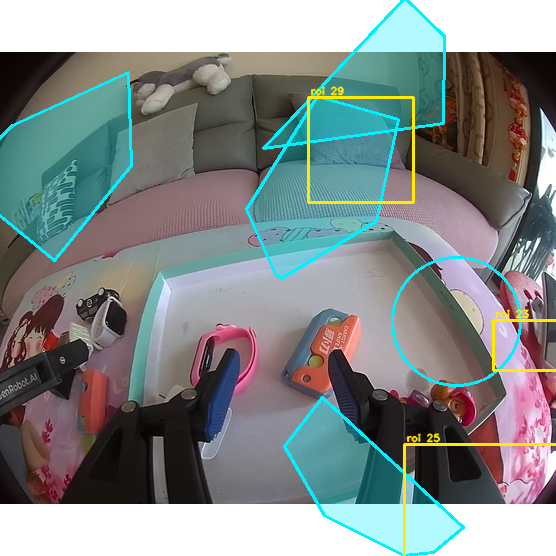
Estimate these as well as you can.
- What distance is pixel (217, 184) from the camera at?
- Seen from the camera, pixel (217, 184) lies at a depth of 56.0 cm.
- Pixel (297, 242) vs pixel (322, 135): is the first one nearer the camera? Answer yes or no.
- yes
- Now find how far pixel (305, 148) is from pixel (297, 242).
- In the real scene, pixel (297, 242) and pixel (305, 148) are separated by 71.1 cm, point to point.
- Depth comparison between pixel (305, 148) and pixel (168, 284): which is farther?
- As for pixel (305, 148) and pixel (168, 284), the farther away is pixel (305, 148).
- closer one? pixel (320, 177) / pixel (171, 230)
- In this photo, of pixel (320, 177) and pixel (171, 230), the one closer to the camera is pixel (171, 230).
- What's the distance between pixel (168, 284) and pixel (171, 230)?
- A string stretched from pixel (168, 284) to pixel (171, 230) would measure 21.9 cm.
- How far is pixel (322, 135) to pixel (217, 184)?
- A string stretched from pixel (322, 135) to pixel (217, 184) would measure 40.9 cm.
